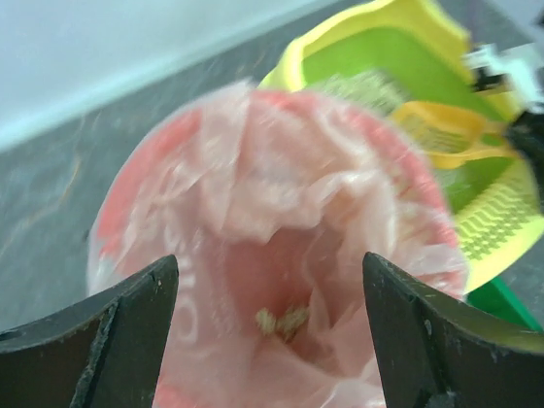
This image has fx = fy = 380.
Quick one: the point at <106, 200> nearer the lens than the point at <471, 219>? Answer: Yep
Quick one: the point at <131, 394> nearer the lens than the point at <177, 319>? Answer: Yep
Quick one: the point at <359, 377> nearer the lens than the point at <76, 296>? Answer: Yep
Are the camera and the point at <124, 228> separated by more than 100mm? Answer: Yep
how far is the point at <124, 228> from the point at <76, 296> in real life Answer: 247mm
